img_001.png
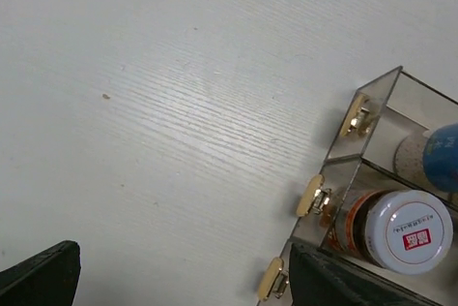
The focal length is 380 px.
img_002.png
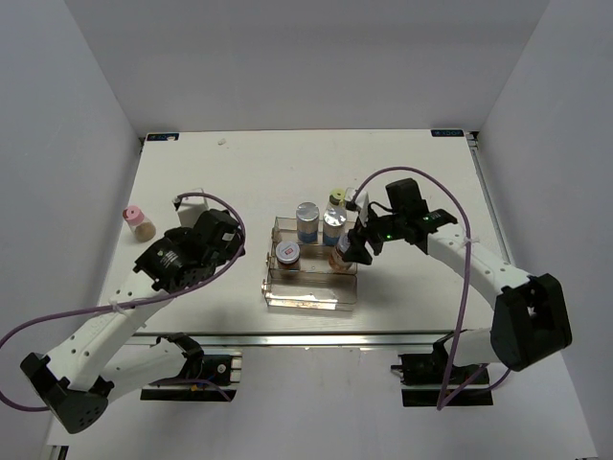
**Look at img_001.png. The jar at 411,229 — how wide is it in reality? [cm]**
5.5

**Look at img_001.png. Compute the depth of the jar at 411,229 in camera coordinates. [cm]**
26.7

